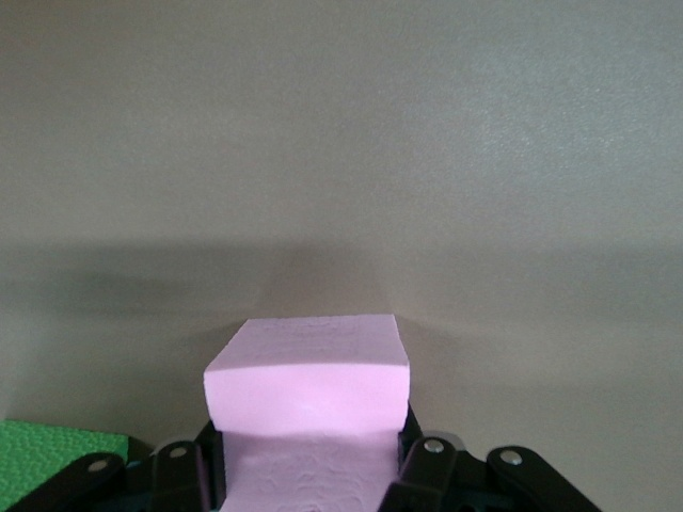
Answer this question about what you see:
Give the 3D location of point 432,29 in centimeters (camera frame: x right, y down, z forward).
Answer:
(3.4, -8.9, 15.9)

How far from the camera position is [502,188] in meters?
0.17

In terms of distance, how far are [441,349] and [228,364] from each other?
0.306 ft

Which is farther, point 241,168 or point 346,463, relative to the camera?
point 241,168

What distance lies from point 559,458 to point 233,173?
19.0 centimetres

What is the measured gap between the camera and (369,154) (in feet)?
0.55

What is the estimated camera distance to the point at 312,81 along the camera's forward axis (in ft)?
0.54

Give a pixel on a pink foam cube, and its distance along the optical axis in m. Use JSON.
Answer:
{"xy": [310, 396], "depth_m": 0.123}

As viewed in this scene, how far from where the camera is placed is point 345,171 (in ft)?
0.55

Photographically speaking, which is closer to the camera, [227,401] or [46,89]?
[227,401]

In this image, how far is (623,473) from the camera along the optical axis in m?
0.18

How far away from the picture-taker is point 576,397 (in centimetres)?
17.9

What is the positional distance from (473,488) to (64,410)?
18.6 centimetres

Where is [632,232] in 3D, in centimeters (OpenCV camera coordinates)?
(11.8, -1.1, 16.7)

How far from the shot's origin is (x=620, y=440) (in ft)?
0.59

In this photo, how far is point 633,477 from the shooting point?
0.602 feet

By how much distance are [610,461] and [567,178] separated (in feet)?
0.42
